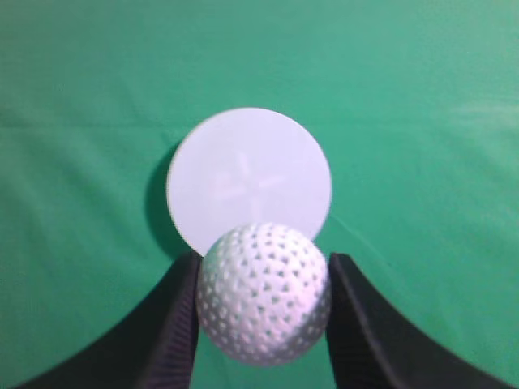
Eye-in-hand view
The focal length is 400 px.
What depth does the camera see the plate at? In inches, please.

Approximately 11.6 inches.

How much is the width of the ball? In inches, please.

I'd say 1.3 inches.

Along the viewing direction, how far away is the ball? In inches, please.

It's roughly 3.8 inches from the lens.

